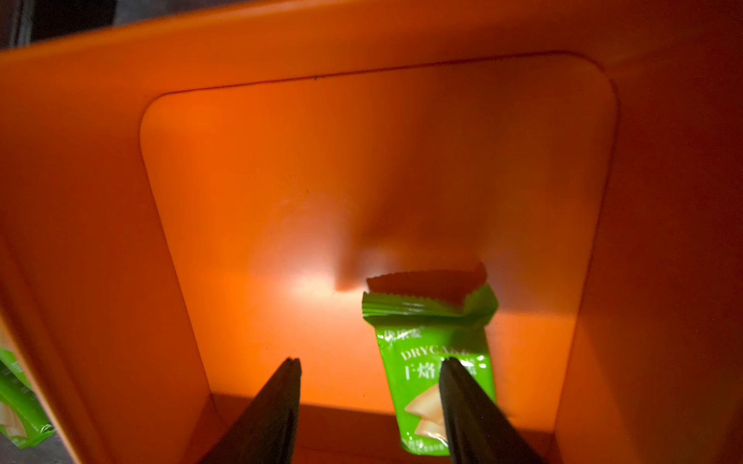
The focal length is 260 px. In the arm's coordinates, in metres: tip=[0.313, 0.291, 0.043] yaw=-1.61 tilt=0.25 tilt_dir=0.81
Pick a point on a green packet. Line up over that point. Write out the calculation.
Green packet: at (426, 348)
Spot straight below the gripper: (375, 342)
Gap right in the image: about 0.021 m
Gap up in the image: about 0.000 m
Image right, in the arm's axes = (cos(yaw), sin(yaw)) = (cos(-1.61), sin(-1.61)) = (-0.039, -0.999)
Image up, in the arm's axes = (-sin(yaw), cos(yaw)) = (0.999, -0.039)
Move = gap right * image right + gap up * image up = 0.021 * (-0.039, -0.999) + 0.000 * (0.999, -0.039) = (-0.001, -0.021) m
New position = tip + move = (0.313, 0.291) + (-0.001, -0.021) = (0.312, 0.270) m
Distance to move = sqrt((-0.001)^2 + (-0.021)^2) = 0.021 m
Lined up before the move (within 0.02 m)? 0.021 >= 0.02, so no
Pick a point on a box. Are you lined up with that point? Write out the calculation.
Box: at (281, 180)
Spot straight below the gripper: (375, 342)
Gap right in the image: about -0.042 m
Gap up in the image: about 0.061 m
Image right, in the arm's axes = (cos(yaw), sin(yaw)) = (cos(-1.61), sin(-1.61)) = (-0.039, -0.999)
Image up, in the arm's axes = (-sin(yaw), cos(yaw)) = (0.999, -0.039)
Move = gap right * image right + gap up * image up = -0.042 * (-0.039, -0.999) + 0.061 * (0.999, -0.039) = (0.063, 0.040) m
New position = tip + move = (0.313, 0.291) + (0.063, 0.040) = (0.376, 0.331) m
Distance to move = sqrt(0.063^2 + 0.040^2) = 0.075 m
Lined up (within 0.02 m)? 0.075 >= 0.02, so no
